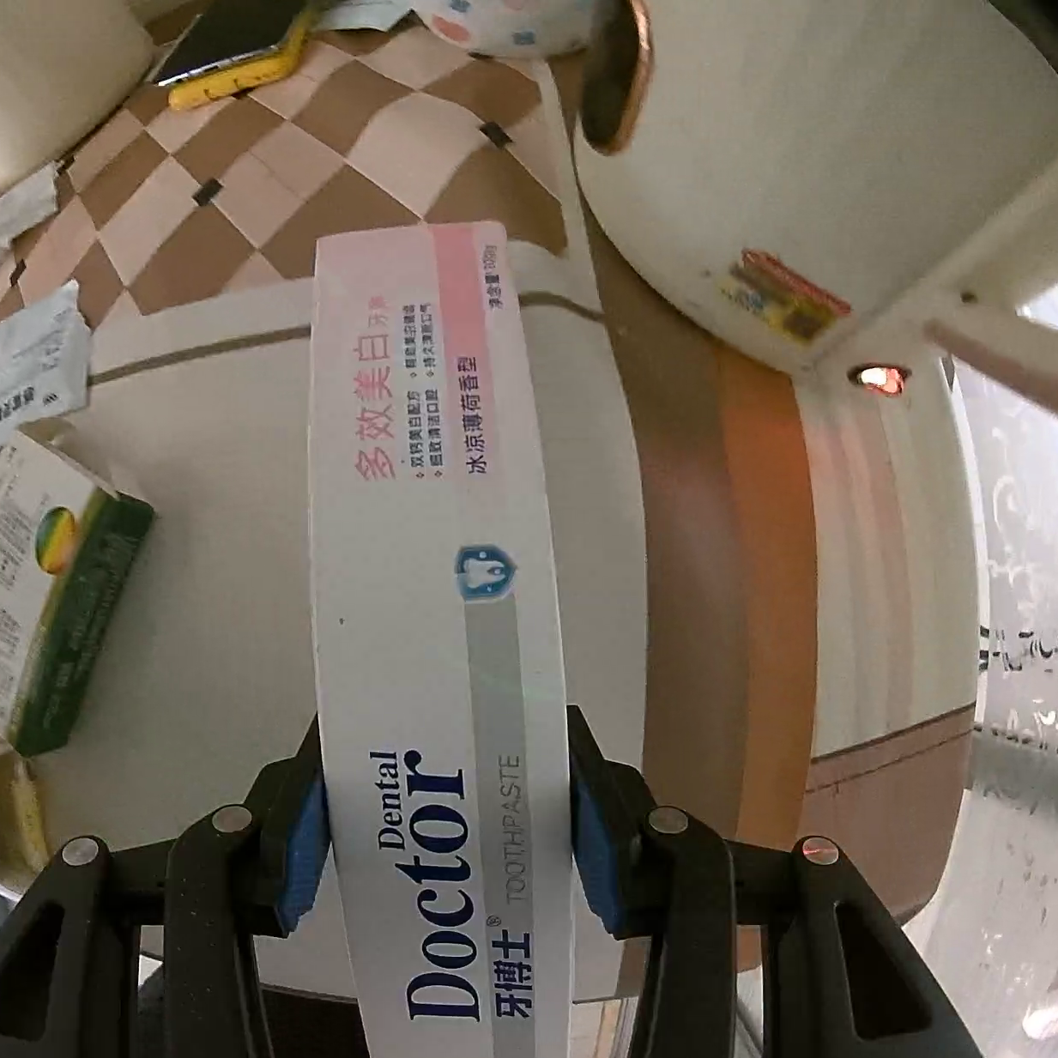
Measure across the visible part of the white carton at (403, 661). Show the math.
Real span ~ 4.5 cm
Opposite edges: (316, 667), (561, 652)
Span in pixels = sqrt((561 - 316)**2 + (667 - 652)**2) = 245 px
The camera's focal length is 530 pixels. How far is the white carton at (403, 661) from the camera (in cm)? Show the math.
Distance = focal length * real span / span in pixels = 530 * 4.5 / 245 = 9.7 cm
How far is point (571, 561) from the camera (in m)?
0.14
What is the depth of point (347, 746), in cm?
9.2
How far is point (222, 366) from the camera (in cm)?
16.2
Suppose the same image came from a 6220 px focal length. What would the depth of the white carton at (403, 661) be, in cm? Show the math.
Distance = focal length * real span / span in pixels = 6220 * 4.5 / 245 = 114.2 cm
